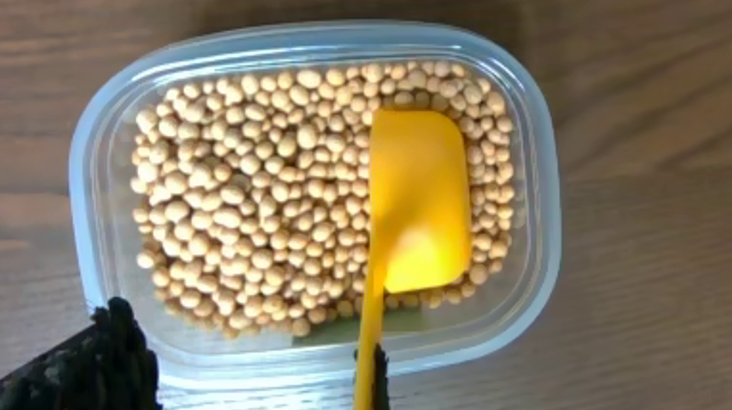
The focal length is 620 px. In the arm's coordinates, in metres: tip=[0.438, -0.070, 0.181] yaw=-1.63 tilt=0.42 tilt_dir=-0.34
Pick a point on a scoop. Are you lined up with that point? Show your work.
Scoop: at (416, 163)
Going straight down, the gripper lands at: (397, 217)
Error right in the image ≈ 0.007 m
Error up in the image ≈ 0.017 m
Image right, in the arm's axes = (cos(yaw), sin(yaw)) = (cos(-1.63), sin(-1.63)) = (-0.059, -0.998)
Image up, in the arm's axes = (-sin(yaw), cos(yaw)) = (0.998, -0.059)
Move = error right × image right + error up × image up = 0.007 × (-0.059, -0.998) + 0.017 × (0.998, -0.059) = (0.017, -0.008) m
Target = tip + move = (0.438, -0.070) + (0.017, -0.008) = (0.455, -0.078) m
Length of the move = √(0.017² + (-0.008)²) = 0.019 m
Lined up (within 0.02 m)? 0.019 < 0.02, so yes
